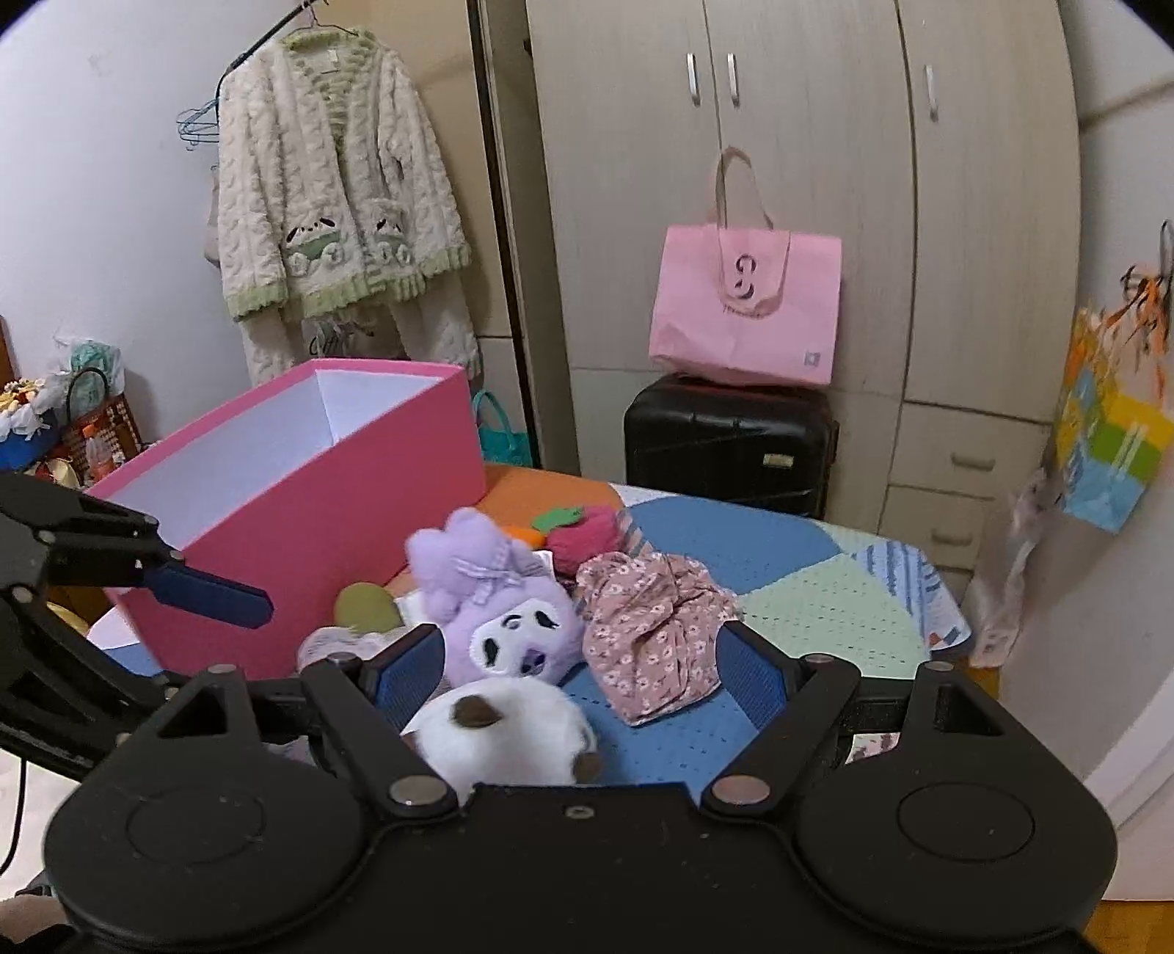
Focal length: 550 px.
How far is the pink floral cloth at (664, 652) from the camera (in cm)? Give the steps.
Physical size ≈ 7.9 cm
Endpoints: (651, 551), (672, 712)
Size in the image = √((672 − 651)² + (712 − 551)²) = 162 px
Depth = focal length × physical size / size in the image = 550 × 7.9 / 162 = 26.8 cm
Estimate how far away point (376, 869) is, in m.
0.04
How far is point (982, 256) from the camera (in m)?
0.69
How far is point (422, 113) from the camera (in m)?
0.95
